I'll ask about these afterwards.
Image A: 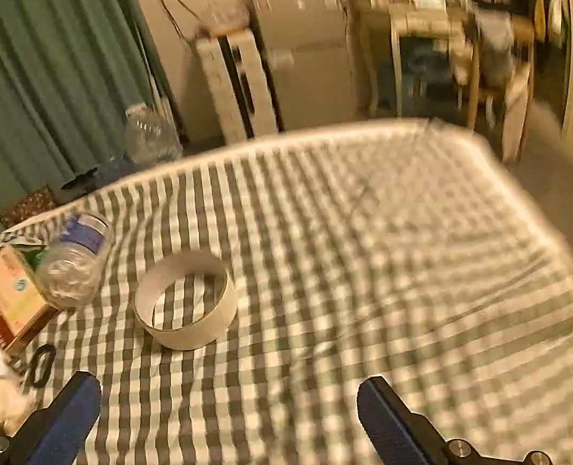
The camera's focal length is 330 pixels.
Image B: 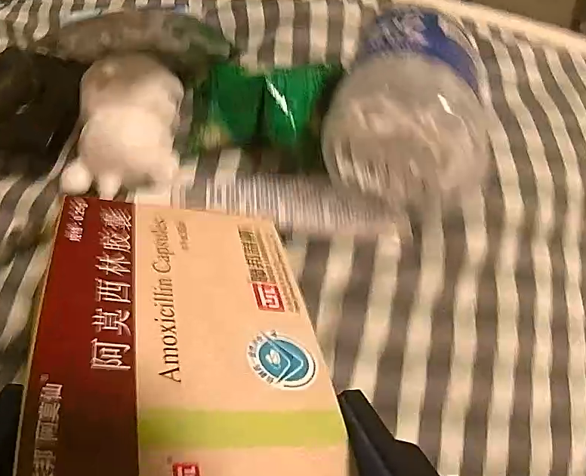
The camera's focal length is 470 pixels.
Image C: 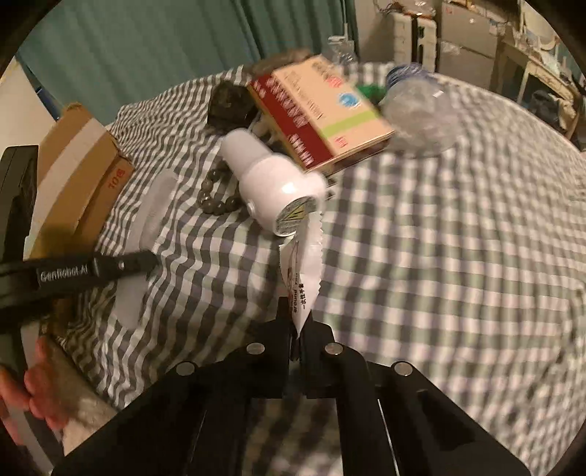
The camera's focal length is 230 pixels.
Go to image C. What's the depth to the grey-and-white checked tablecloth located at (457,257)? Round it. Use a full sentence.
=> From the lens, the grey-and-white checked tablecloth located at (457,257) is about 5 inches away.
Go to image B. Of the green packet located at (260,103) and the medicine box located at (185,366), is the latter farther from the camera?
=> no
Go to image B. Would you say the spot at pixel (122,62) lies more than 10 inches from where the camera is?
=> no
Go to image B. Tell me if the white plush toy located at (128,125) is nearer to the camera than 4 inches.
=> no
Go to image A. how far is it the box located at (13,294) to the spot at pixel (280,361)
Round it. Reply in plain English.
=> Straight-line distance, the box located at (13,294) to the spot at pixel (280,361): 11 inches.
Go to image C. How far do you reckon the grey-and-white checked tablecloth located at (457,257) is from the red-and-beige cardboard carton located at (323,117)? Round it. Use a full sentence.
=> The grey-and-white checked tablecloth located at (457,257) and the red-and-beige cardboard carton located at (323,117) sit about 5 inches from each other.
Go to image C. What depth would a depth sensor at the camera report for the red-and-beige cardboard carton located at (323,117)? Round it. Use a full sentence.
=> Seen from the camera, the red-and-beige cardboard carton located at (323,117) lies at a depth of 6 inches.
